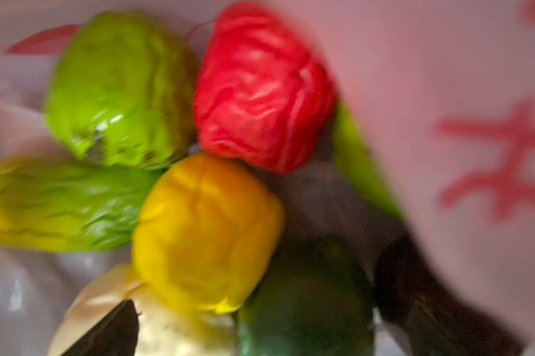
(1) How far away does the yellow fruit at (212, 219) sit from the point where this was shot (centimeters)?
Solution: 11.8
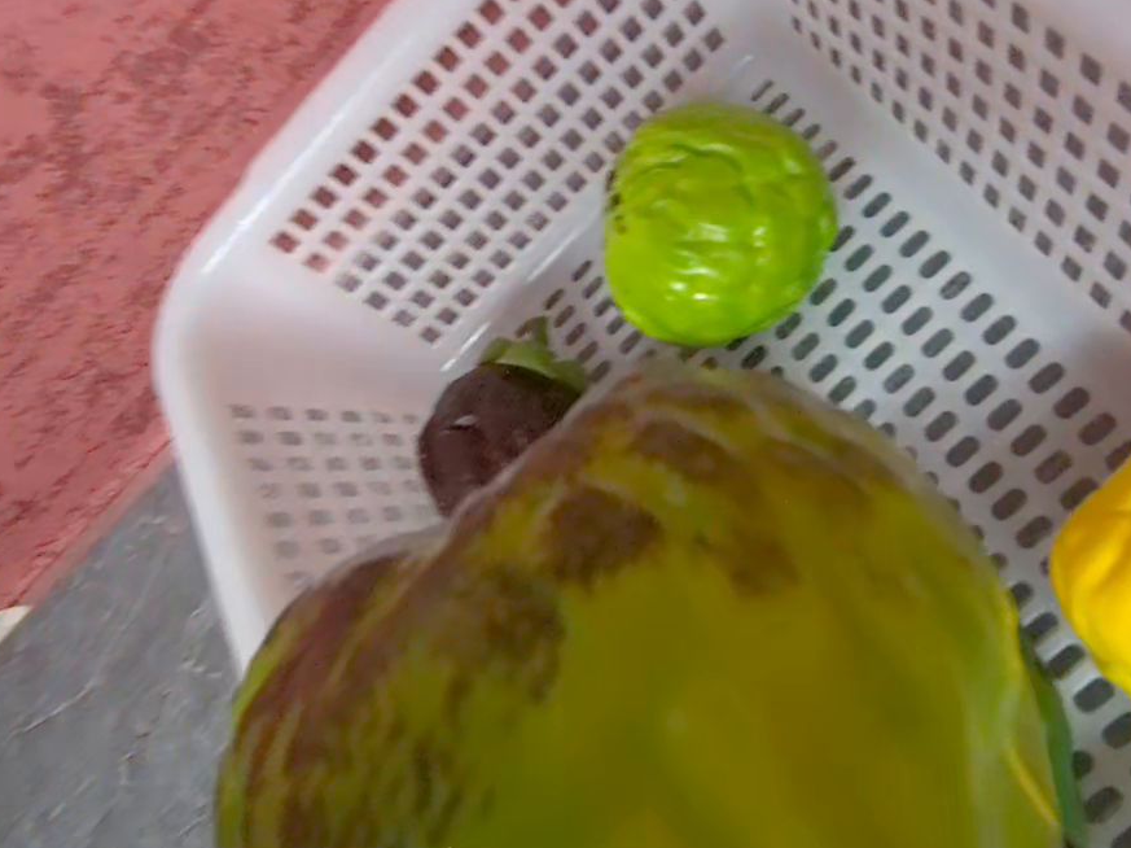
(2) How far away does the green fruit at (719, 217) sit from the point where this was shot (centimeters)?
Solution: 25.3
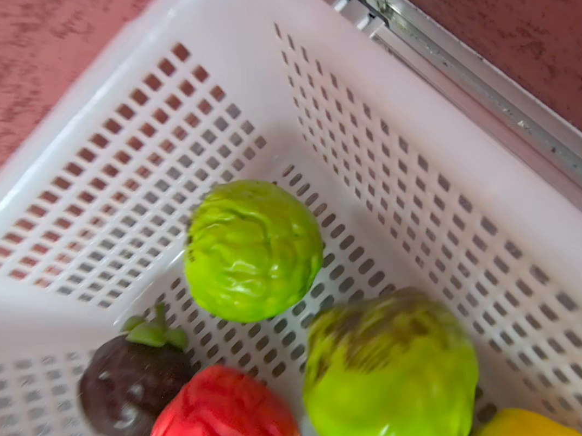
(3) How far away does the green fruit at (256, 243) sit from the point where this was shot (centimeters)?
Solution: 17.7
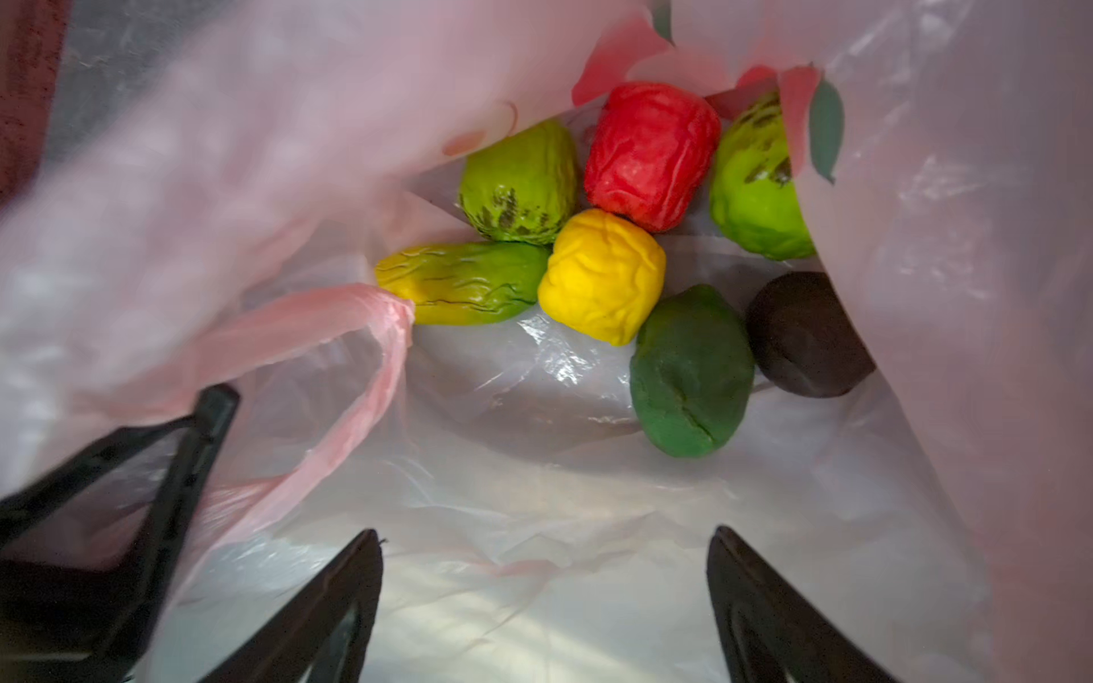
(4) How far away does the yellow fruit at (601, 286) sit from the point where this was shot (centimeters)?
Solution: 19.4
